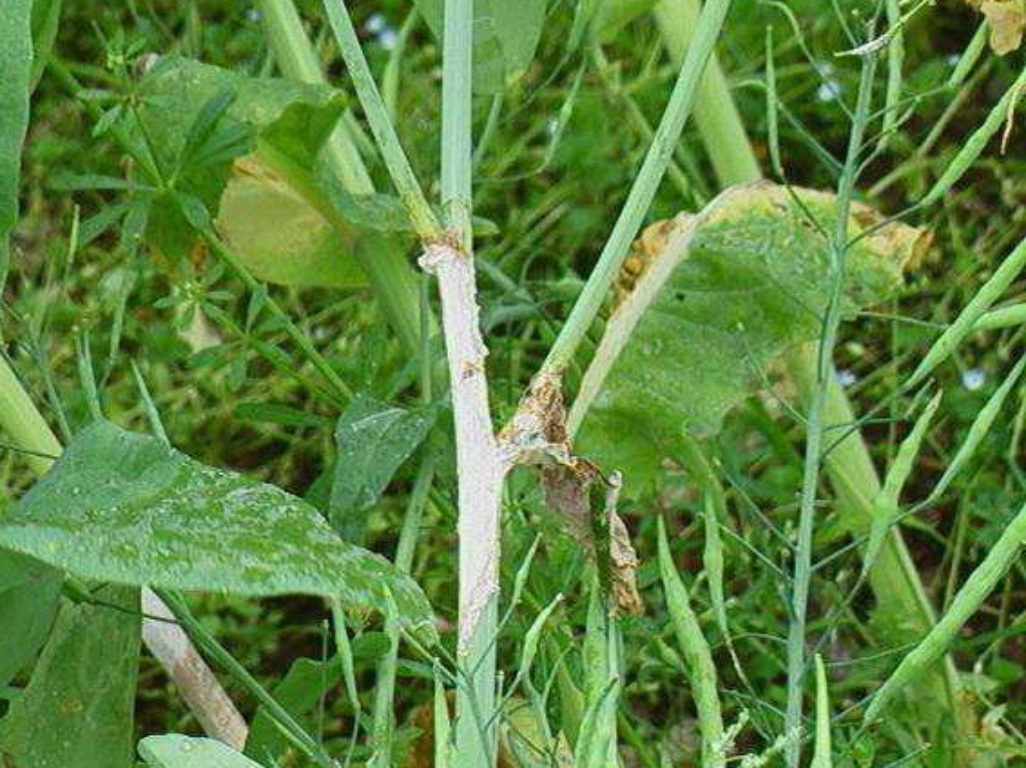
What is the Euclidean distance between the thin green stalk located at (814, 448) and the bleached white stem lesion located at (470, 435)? About 10.0 cm, straight-line.
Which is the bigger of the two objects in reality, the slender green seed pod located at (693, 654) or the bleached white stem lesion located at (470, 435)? The bleached white stem lesion is physically larger.
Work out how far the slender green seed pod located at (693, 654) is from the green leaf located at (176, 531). I get 13.6 cm.
